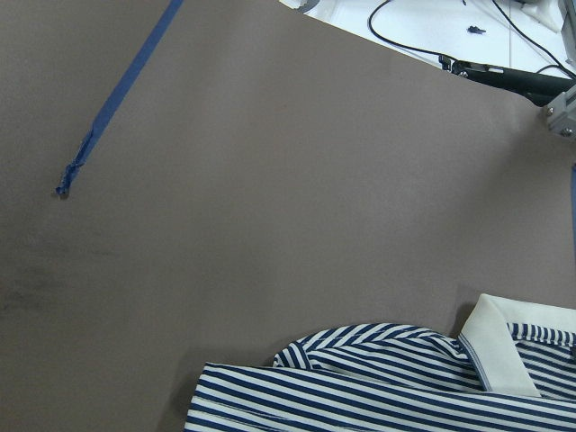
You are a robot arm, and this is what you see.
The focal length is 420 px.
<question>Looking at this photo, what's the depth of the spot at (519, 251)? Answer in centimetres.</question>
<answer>approximately 34.1 cm</answer>
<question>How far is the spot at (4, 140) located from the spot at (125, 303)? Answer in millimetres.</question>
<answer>approximately 142 mm</answer>
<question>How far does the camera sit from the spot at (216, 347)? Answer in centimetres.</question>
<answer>approximately 25.7 cm</answer>
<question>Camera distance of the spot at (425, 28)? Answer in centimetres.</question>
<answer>approximately 60.8 cm</answer>
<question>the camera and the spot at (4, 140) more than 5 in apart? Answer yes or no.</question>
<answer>yes</answer>
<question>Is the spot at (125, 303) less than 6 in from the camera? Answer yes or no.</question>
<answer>no</answer>
